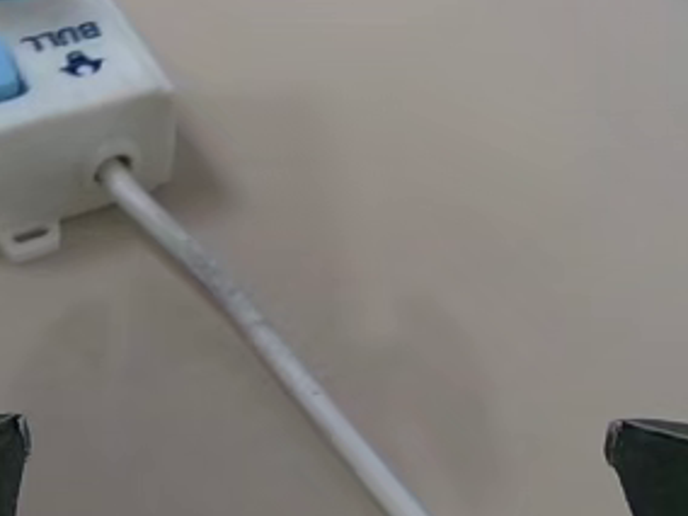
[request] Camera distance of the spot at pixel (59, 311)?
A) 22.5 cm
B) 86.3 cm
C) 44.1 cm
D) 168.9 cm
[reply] A
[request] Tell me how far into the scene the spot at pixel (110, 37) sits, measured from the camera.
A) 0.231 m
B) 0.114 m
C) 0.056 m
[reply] A
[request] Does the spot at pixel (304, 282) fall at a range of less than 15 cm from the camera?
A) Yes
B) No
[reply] B
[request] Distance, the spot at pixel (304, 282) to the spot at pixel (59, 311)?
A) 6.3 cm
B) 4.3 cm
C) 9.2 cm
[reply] A
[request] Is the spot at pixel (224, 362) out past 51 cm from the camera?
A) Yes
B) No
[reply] B
